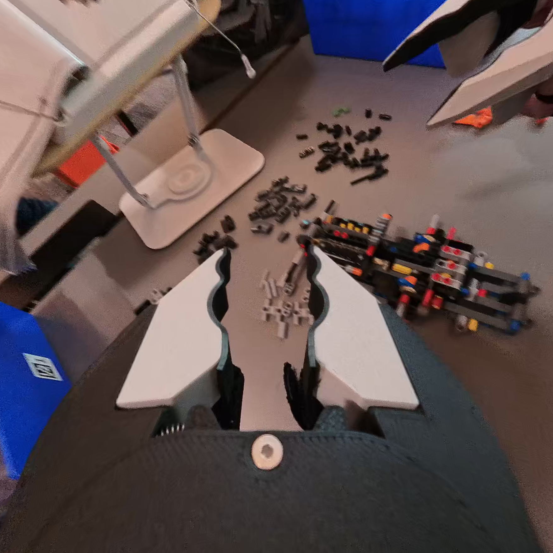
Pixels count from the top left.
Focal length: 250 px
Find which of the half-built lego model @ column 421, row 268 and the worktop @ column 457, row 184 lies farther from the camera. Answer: The worktop
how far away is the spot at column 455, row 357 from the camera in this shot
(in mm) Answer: 224mm
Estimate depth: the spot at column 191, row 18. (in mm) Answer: 273mm
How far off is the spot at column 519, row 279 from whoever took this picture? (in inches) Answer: 9.0in
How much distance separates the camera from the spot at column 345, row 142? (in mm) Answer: 373mm
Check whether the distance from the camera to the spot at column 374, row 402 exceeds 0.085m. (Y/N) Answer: N
